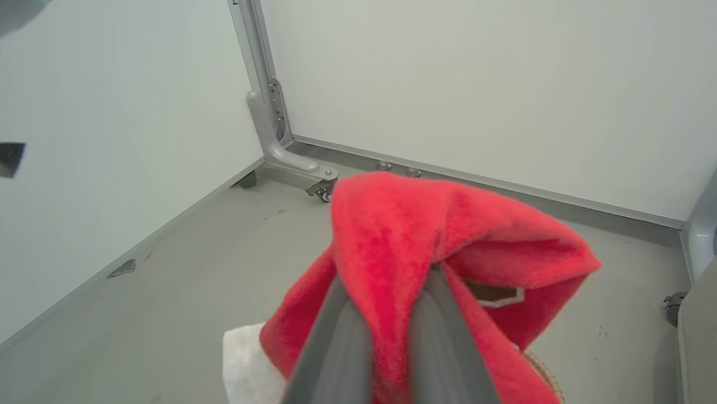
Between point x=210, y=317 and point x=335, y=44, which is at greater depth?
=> Point x=335, y=44.
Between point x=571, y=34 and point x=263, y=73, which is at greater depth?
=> Point x=263, y=73.
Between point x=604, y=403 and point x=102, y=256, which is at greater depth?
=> Point x=102, y=256.
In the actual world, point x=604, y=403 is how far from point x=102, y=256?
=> Roughly 810 mm.
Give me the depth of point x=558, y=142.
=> Roughly 639 mm.
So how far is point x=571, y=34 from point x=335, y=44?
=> Roughly 451 mm.
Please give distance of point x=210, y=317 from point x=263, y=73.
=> Roughly 552 mm.
